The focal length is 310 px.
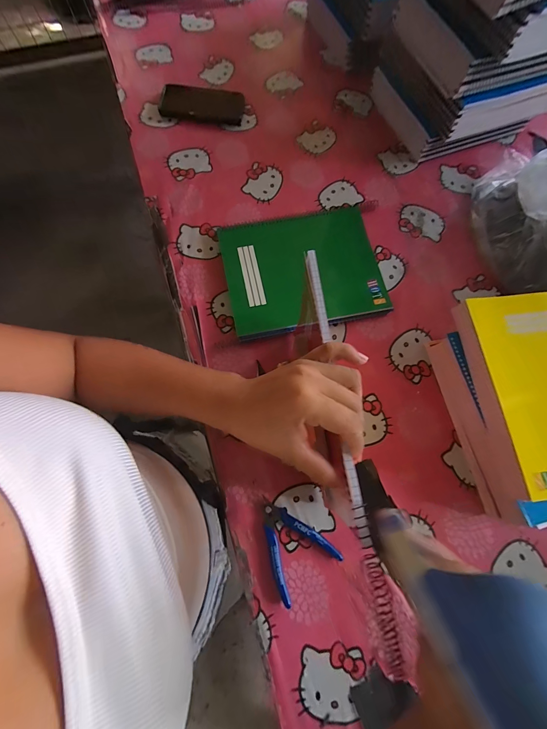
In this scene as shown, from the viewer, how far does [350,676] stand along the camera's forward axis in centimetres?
36.0

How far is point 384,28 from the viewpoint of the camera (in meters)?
0.575

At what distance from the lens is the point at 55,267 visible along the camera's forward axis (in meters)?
1.788

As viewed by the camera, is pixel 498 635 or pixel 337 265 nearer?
pixel 498 635

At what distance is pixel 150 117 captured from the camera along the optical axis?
0.612 metres

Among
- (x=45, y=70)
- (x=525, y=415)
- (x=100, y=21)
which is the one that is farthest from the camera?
(x=45, y=70)

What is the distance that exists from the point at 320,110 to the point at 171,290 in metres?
0.489

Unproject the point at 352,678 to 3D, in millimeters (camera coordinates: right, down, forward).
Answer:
(92, 366, 360)

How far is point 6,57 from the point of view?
118.5cm

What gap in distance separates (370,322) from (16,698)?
498 mm

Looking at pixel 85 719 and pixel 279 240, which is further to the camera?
pixel 279 240

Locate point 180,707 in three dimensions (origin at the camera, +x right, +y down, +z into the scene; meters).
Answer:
(-0.050, 0.183, 0.165)

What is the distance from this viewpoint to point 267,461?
16.86 inches

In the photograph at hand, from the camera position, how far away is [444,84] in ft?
1.883

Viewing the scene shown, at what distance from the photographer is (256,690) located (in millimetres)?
1042

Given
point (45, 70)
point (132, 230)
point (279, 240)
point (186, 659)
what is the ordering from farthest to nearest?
point (132, 230) → point (45, 70) → point (279, 240) → point (186, 659)

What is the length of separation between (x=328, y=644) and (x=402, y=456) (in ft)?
0.804

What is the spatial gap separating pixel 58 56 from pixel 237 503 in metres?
1.782

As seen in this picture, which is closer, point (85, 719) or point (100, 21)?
point (85, 719)

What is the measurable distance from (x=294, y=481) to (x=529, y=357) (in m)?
0.346

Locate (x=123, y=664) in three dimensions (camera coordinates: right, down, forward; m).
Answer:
(-0.073, 0.146, 0.151)

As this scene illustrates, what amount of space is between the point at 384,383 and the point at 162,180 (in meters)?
0.536

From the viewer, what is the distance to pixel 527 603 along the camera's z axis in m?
0.141
